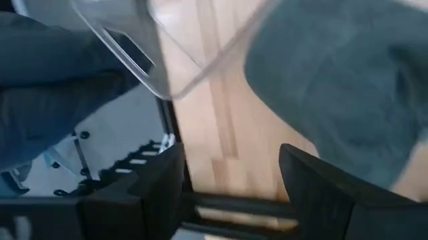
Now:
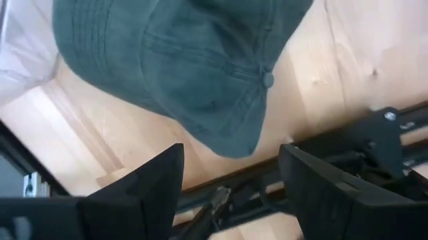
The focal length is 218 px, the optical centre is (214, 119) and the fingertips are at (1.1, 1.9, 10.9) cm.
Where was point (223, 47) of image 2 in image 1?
[395, 93]
